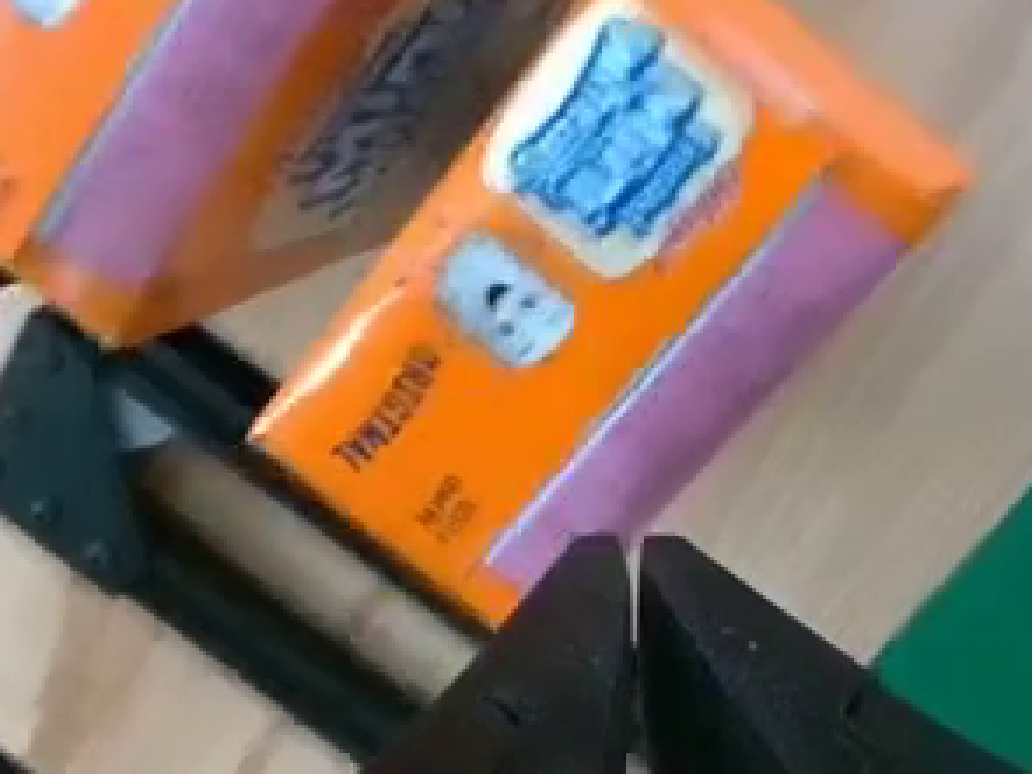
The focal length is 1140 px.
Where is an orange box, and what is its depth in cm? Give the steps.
Position in the image: (694, 187)
Edge pixels: (396, 551), (811, 40)
Size in the image = sqrt((811 - 396)^2 + (551 - 40)^2) = 658 px
Actual size ≈ 6.8 cm
Depth = focal length * actual size / size in the image = 1140 * 6.8 / 658 = 11.8 cm
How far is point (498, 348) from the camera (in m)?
0.117
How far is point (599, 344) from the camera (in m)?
0.115
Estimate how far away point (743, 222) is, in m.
0.108
